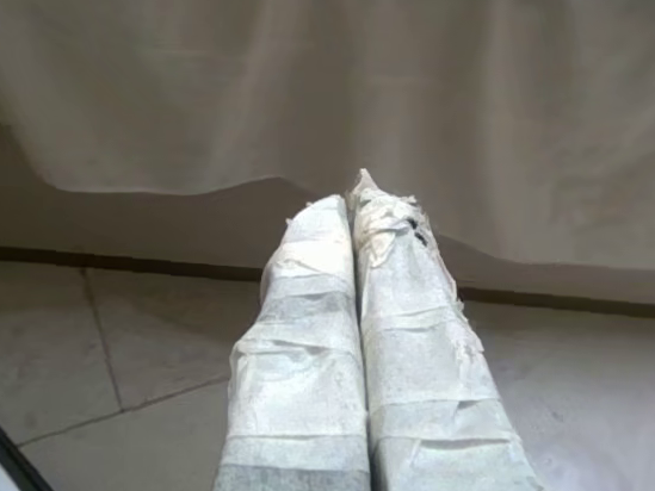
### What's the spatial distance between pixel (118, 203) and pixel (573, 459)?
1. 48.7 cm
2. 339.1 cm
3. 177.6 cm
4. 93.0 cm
1

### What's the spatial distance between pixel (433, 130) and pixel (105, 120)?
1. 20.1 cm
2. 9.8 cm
1

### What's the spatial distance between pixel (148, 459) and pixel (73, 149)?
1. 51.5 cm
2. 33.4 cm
2

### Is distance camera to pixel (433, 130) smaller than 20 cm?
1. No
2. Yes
1

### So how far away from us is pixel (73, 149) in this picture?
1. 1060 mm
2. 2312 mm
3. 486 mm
3

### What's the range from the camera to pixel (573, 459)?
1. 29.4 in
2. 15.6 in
1

